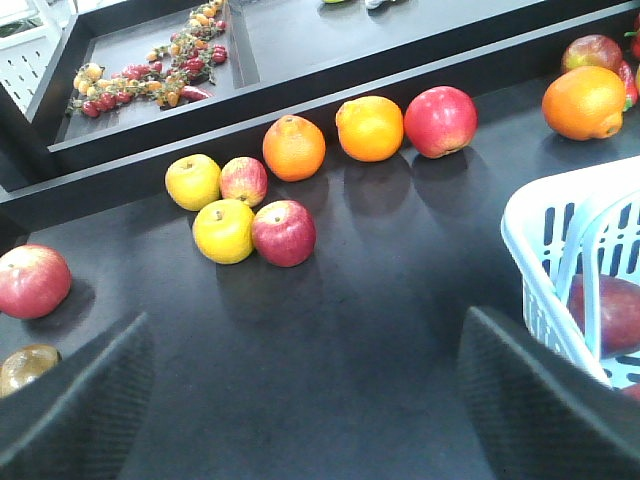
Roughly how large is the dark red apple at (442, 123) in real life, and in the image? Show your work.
Actual size ≈ 8.9 cm
Edge pixels: (426, 90), (456, 150)
Size in the image = √((456 − 426)² + (150 − 90)²) = 67 px
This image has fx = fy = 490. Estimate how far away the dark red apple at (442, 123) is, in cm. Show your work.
Distance from the camera = focal length × actual size / size in the image = 490 × 8.9 / 67 = 65.1 cm
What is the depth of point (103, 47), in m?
1.308
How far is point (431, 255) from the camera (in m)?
0.575
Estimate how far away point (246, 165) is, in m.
0.682
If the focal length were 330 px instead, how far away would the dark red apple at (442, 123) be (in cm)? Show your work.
Distance from the camera = focal length × actual size / size in the image = 330 × 8.9 / 67 = 43.8 cm
